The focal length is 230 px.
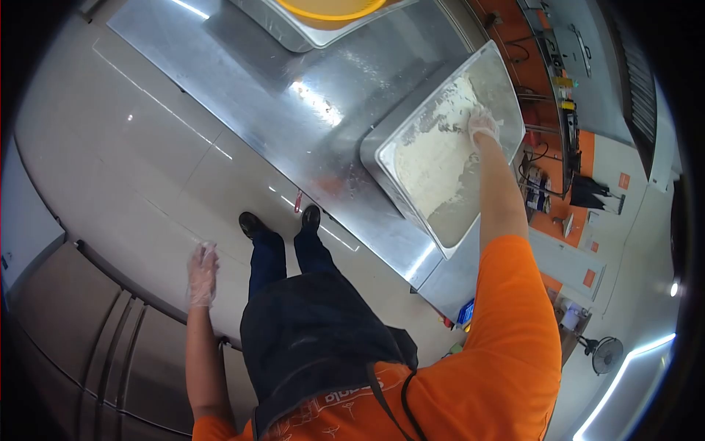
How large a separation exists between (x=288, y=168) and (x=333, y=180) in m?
0.10

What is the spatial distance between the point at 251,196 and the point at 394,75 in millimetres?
1052

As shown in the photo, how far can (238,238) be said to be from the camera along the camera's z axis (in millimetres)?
1234

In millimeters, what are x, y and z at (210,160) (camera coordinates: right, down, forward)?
(-700, -366, 985)

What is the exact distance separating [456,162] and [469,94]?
0.24 meters

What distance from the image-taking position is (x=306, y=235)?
4.257ft

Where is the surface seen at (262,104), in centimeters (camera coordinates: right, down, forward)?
(-14.8, -22.9, 34.4)

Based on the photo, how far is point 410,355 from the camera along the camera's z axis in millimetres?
491

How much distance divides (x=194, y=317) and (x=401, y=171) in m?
0.55

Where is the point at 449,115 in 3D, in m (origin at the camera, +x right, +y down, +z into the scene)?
(0.297, -0.323, 0.526)

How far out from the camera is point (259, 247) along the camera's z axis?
111.0 cm

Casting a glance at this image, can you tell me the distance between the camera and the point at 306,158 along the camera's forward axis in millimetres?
420

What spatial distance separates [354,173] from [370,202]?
82 mm

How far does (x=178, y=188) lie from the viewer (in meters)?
0.93

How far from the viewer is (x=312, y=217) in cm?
130.6

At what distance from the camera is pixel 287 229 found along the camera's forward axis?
1274 millimetres

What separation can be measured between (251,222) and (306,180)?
86.5 cm

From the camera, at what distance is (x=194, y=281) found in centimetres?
40.7
